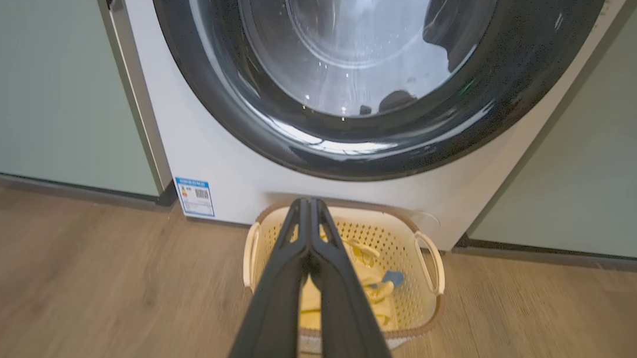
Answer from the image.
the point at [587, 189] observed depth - 48.2 cm.
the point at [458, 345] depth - 52.0 cm.
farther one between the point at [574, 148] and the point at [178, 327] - The point at [178, 327].
